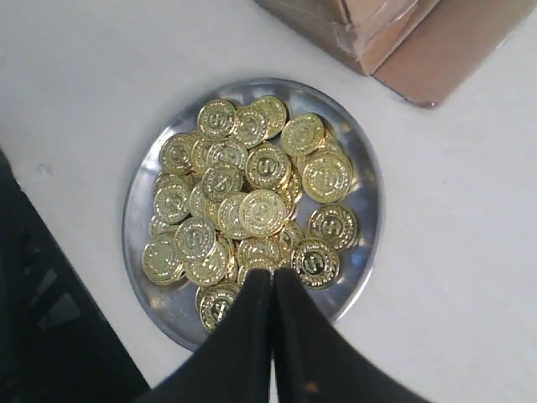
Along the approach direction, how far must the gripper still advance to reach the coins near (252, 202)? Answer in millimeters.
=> About 175 millimeters.
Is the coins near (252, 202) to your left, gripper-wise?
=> Yes.
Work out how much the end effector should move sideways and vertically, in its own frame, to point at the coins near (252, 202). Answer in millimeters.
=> Left: 10 millimeters; down: 43 millimeters.
